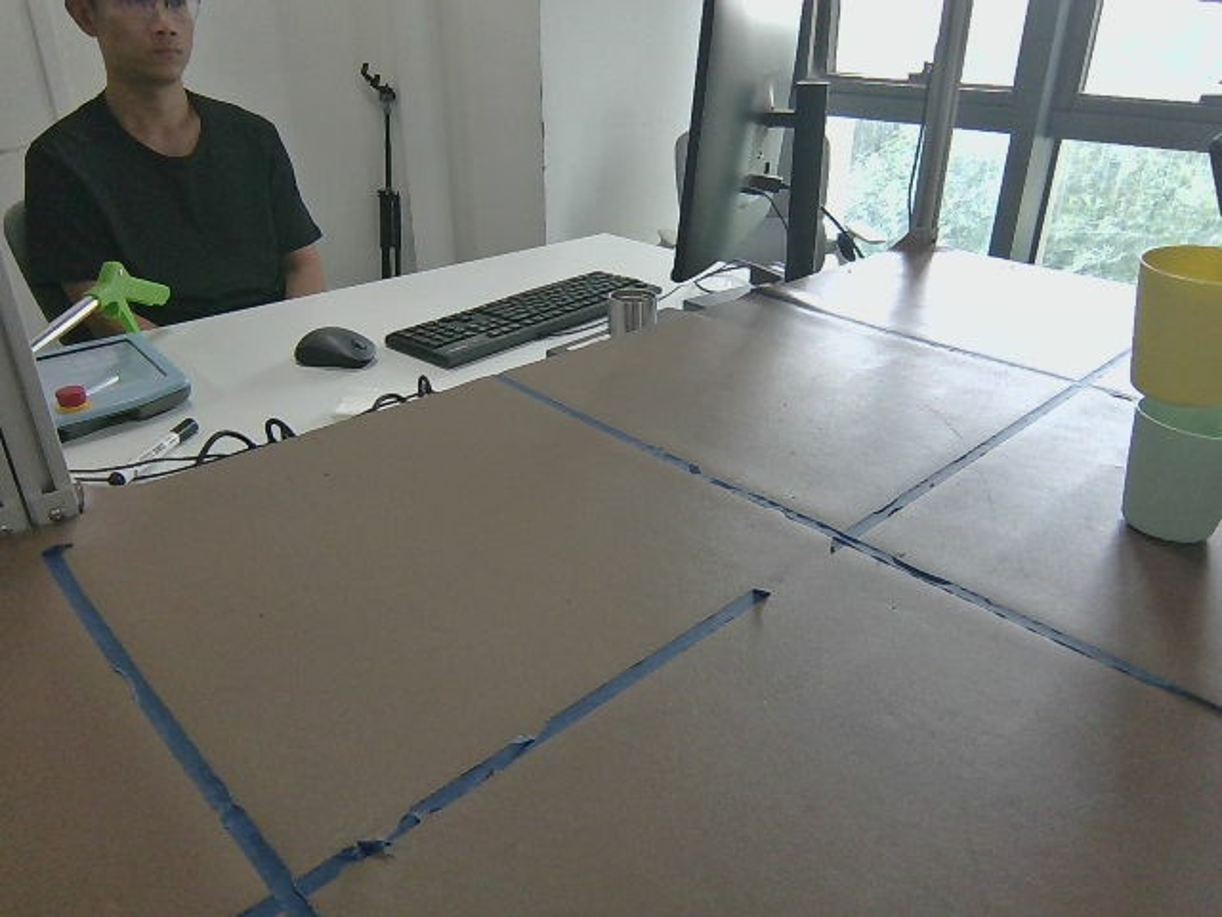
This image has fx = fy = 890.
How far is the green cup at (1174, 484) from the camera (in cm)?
59.8
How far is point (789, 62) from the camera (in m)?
1.188
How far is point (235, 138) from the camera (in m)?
1.579
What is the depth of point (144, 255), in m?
1.495
